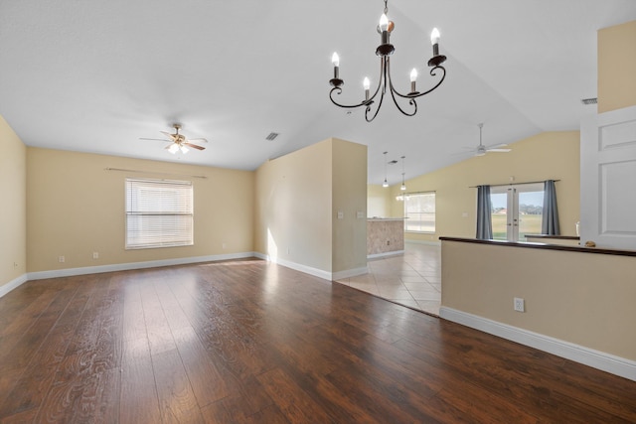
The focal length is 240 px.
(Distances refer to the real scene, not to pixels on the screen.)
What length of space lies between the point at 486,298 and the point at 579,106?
4.37 meters

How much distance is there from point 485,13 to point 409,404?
340cm

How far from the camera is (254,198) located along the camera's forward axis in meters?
7.08

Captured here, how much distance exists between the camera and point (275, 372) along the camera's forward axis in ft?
6.12

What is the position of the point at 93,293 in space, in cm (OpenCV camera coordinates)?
(-348, 127, 375)

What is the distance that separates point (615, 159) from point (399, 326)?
2.41 meters

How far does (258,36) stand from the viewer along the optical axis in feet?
8.88

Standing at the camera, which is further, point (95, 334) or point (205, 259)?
point (205, 259)

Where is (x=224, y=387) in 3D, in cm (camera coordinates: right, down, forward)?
(-66, 124, 170)

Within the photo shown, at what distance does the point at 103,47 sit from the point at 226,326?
3.25m

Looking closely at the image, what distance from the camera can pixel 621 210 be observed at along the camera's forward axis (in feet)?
6.59

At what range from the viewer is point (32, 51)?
2.50 m

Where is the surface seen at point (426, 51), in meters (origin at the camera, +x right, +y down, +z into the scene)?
(1.43, -2.11, 3.16)

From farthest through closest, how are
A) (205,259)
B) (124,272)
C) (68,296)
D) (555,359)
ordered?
1. (205,259)
2. (124,272)
3. (68,296)
4. (555,359)

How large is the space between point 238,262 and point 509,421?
5765 millimetres

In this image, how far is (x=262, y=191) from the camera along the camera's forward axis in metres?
6.65

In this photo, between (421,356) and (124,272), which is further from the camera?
(124,272)

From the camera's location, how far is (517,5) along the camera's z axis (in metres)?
2.17

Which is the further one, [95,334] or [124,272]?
[124,272]

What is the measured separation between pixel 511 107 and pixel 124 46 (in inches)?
250

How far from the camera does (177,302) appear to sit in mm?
3385

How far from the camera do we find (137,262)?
548 centimetres

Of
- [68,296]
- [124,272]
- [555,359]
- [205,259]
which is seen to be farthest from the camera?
[205,259]
